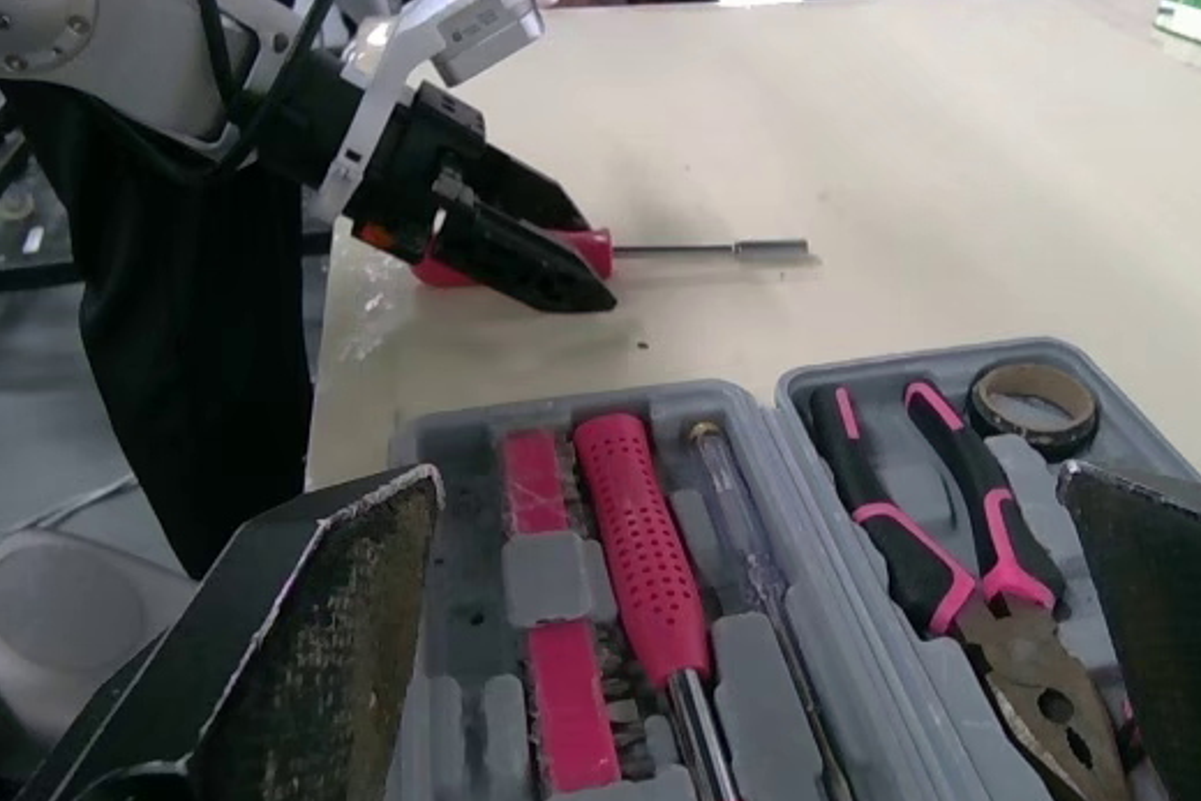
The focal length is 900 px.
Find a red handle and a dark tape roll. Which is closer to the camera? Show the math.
Red handle: at (661, 612), depth ≈ 23.6 cm
Dark tape roll: at (1005, 379), depth ≈ 31.5 cm
Depths: 23.6 < 31.5
Closer to the camera: red handle
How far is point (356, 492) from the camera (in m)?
0.083
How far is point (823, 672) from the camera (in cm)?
22.8
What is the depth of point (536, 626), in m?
0.233
